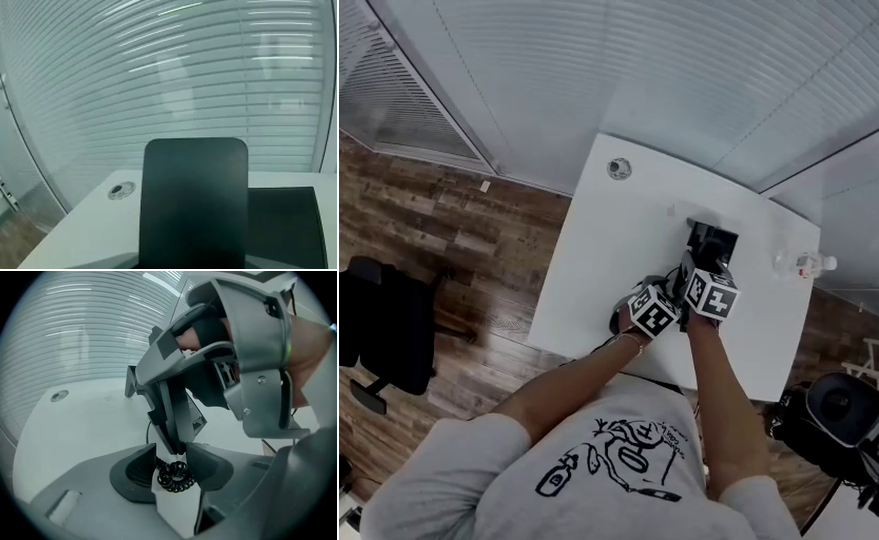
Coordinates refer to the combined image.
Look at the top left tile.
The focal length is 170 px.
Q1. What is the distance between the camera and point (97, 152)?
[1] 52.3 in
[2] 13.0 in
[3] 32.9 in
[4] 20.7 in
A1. [4] 20.7 in

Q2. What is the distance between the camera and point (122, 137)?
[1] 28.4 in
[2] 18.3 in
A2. [2] 18.3 in

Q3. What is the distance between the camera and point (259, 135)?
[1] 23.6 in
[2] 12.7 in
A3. [2] 12.7 in

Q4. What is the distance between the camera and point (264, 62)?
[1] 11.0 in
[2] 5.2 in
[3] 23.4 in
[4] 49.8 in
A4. [1] 11.0 in

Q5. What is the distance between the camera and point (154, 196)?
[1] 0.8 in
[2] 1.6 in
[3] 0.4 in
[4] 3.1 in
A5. [4] 3.1 in

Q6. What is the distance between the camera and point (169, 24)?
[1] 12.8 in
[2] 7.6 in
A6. [1] 12.8 in

